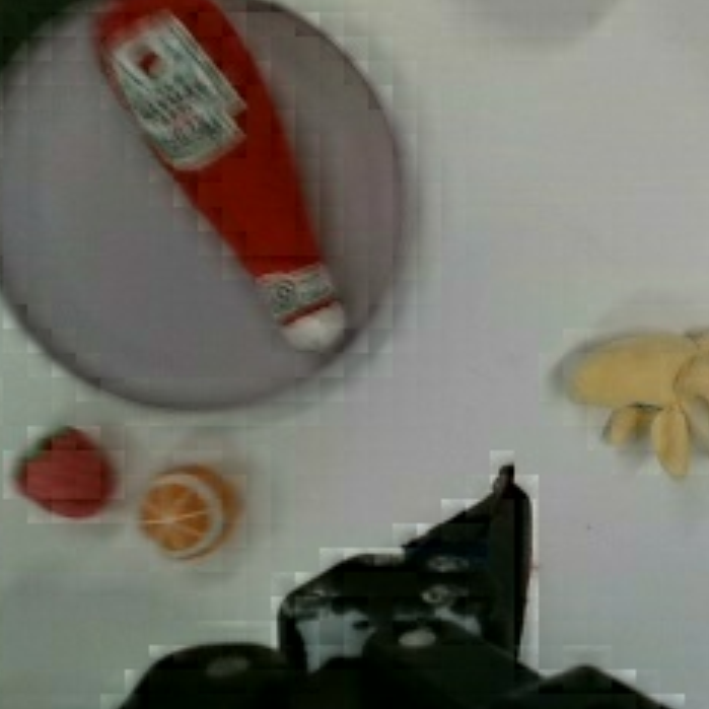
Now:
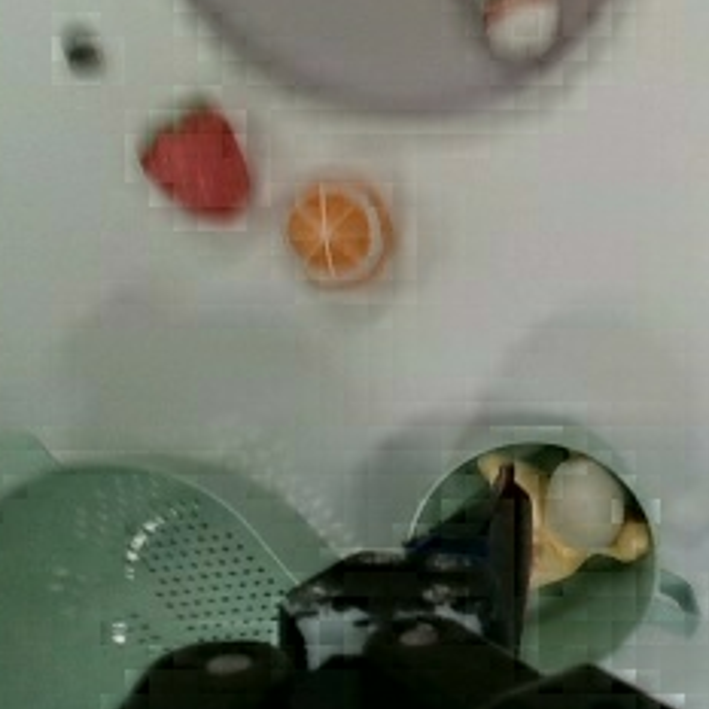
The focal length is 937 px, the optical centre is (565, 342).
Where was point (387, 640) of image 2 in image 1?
on the gripper
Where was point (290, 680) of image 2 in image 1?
on the gripper
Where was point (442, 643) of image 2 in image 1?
on the gripper
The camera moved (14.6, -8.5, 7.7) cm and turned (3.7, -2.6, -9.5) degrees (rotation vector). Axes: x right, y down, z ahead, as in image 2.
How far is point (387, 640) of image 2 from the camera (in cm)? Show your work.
Match in image 1: it moves with the camera, so can't triangulate
Depth ≈ 10.0 cm
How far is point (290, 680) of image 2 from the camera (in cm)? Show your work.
Match in image 1: it moves with the camera, so can't triangulate
Depth ≈ 9.4 cm
